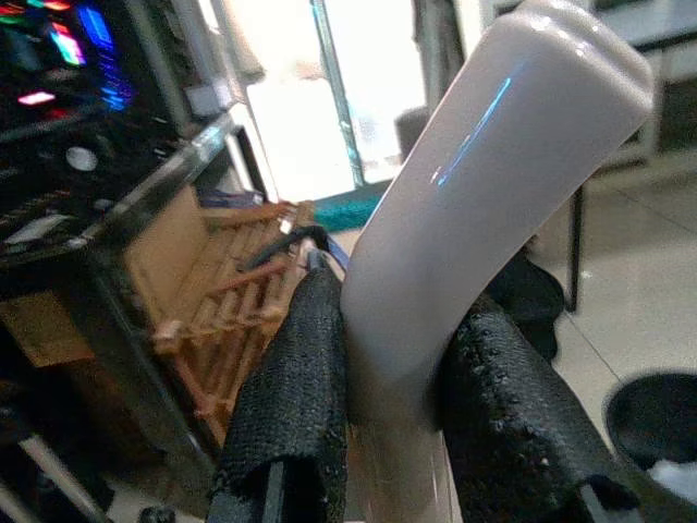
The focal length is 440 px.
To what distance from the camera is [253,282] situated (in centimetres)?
88.0

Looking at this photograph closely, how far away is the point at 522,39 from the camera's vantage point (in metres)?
0.062

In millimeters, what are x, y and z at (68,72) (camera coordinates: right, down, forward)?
(-671, -442, 1041)

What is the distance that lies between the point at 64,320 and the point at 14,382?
0.231 metres

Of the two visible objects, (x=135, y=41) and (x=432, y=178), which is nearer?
(x=432, y=178)

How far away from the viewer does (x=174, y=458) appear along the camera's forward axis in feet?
2.947

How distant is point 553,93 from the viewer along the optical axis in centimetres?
6.0

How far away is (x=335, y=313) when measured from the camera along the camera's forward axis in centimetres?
7.6

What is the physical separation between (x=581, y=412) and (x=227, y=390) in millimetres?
960

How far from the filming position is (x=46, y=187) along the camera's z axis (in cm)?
104.4

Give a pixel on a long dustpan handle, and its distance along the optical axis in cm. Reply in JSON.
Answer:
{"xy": [479, 207], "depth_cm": 6.5}

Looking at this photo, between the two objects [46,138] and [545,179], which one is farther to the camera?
[46,138]

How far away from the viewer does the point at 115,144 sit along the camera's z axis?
3.208ft

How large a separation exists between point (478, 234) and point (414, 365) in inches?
0.97

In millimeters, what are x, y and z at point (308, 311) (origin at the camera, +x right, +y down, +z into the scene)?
(-7, 9, 76)

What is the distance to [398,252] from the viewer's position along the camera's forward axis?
0.070 meters

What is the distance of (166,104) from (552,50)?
119.2 cm

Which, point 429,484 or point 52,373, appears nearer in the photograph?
point 429,484
